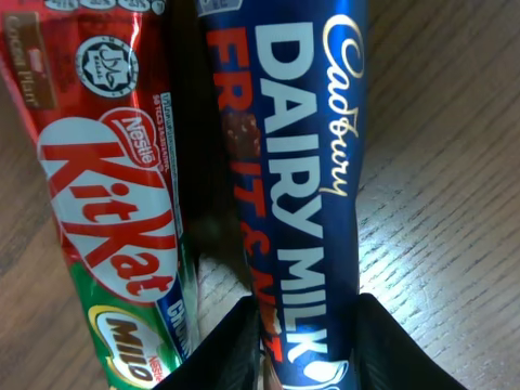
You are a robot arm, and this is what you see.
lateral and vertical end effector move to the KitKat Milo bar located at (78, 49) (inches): left 1, up 3
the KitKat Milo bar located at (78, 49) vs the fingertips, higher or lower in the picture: higher
